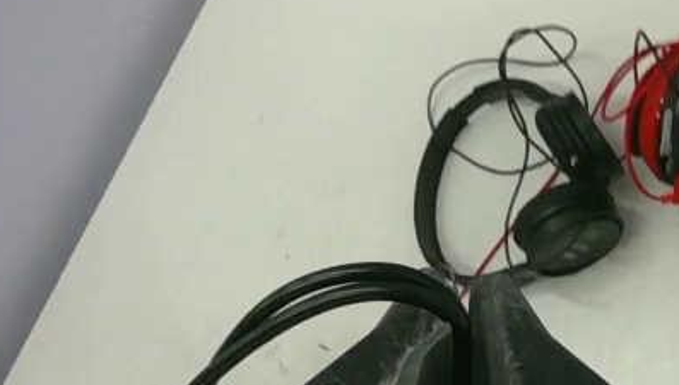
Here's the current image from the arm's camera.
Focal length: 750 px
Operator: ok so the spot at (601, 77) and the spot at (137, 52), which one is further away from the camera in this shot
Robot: the spot at (137, 52)
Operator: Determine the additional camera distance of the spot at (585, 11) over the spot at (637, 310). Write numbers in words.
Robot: eleven centimetres
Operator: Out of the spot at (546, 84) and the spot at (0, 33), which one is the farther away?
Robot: the spot at (0, 33)
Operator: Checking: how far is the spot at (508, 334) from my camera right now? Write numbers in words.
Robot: ten centimetres
